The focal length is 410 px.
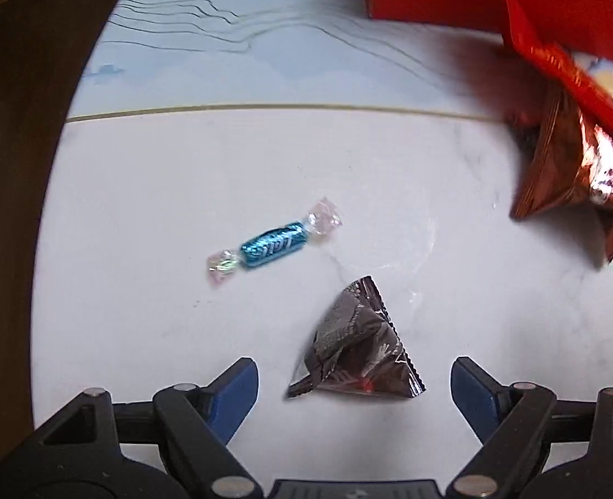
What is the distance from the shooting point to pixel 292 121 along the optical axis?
0.247m

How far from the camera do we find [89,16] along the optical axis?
4.286 feet

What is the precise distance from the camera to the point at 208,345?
8.09 inches

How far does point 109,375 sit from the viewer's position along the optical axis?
0.200 metres

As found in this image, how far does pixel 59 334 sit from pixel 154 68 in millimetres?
187

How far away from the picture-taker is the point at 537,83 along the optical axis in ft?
0.873

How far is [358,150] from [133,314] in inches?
6.27

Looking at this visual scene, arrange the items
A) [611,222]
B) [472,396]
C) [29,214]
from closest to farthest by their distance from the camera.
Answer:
[472,396] → [611,222] → [29,214]

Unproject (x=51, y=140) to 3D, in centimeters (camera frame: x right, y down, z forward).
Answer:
(-84.9, -36.1, 113.8)

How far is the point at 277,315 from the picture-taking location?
0.692 feet

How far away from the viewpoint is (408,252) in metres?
0.222

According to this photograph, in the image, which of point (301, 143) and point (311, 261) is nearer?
point (311, 261)

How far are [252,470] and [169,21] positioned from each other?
1.031 feet

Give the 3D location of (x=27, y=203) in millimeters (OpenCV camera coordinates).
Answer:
(-882, -150, 1075)

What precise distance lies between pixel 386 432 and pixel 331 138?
0.555ft

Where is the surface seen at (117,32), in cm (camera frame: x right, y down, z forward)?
(-15.7, -17.3, 27.6)

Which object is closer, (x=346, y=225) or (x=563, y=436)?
(x=563, y=436)

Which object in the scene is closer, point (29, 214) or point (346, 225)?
point (346, 225)

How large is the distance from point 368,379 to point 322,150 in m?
0.133

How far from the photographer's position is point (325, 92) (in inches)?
10.03

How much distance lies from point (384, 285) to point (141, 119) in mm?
187

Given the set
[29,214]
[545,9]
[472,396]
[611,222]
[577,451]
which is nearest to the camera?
[472,396]

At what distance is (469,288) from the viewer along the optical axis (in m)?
0.216
